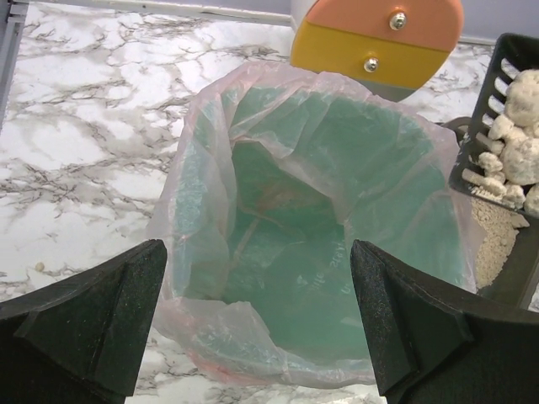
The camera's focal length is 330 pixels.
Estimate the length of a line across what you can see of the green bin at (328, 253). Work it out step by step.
Actual size ≈ 23.1 cm
Opposite edges: (156, 206), (475, 257)
Size in pixels = √((475 − 156)² + (257 − 206)²) = 323 px
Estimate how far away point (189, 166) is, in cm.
22.1
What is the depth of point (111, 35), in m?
0.572
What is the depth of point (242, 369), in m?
0.192
